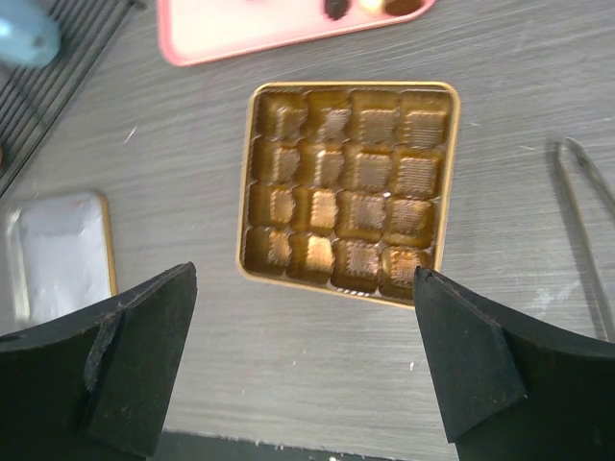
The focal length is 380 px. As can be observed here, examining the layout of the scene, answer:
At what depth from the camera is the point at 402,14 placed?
0.341 metres

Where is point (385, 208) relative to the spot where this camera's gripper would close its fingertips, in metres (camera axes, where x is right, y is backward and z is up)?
(0.075, -0.204, 0.038)

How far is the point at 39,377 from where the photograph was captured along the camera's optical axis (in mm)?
64

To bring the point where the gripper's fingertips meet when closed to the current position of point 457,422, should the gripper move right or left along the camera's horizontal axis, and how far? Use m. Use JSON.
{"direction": "right", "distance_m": 0.044}

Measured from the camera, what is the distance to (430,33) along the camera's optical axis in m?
0.342

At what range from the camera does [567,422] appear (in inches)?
2.45

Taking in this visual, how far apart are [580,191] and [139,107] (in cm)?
47.4

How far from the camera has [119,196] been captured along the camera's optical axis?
0.476 meters

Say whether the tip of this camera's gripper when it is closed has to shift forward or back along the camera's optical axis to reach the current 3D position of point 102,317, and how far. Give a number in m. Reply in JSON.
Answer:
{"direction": "back", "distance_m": 0.061}

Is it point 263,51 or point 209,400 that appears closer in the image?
point 263,51

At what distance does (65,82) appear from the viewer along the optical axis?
49.4 cm

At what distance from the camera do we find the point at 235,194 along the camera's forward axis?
418 millimetres

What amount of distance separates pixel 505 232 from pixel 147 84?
16.88 inches

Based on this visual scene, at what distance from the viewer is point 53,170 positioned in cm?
51.3

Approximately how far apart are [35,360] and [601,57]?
15.80 inches

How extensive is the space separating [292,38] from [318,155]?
126 mm

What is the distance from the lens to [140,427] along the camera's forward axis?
103 millimetres

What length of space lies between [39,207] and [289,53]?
1.357 feet

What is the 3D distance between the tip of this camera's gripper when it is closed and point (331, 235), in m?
0.216

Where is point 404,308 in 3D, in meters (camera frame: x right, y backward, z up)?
(0.092, -0.363, -0.076)

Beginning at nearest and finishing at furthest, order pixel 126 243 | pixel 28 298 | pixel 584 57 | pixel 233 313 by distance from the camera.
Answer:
pixel 584 57
pixel 233 313
pixel 126 243
pixel 28 298

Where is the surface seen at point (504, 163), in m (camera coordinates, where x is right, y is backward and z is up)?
(0.171, -0.326, 0.058)

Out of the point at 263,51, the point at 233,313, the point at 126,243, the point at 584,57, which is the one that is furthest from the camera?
the point at 126,243

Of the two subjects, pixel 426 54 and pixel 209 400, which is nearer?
pixel 426 54

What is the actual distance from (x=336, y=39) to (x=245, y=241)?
0.219 meters

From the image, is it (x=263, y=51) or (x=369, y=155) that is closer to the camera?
(x=369, y=155)

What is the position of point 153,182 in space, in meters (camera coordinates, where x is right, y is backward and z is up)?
(-0.190, -0.457, 0.057)
